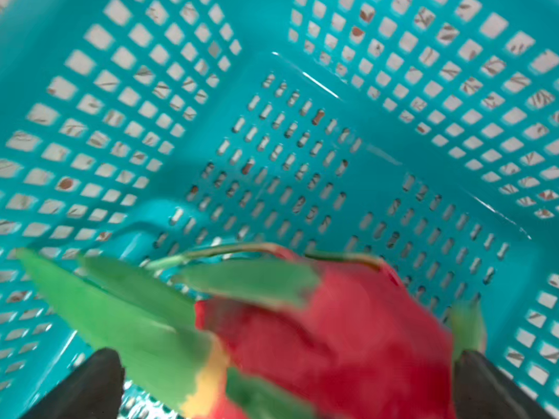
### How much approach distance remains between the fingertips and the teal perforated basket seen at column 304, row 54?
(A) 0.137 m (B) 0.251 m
(A)

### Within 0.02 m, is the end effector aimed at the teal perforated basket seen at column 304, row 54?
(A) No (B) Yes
(A)

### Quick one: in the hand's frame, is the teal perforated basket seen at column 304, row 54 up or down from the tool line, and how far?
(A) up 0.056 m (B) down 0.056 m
(A)

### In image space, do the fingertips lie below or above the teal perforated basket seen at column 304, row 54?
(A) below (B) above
(A)

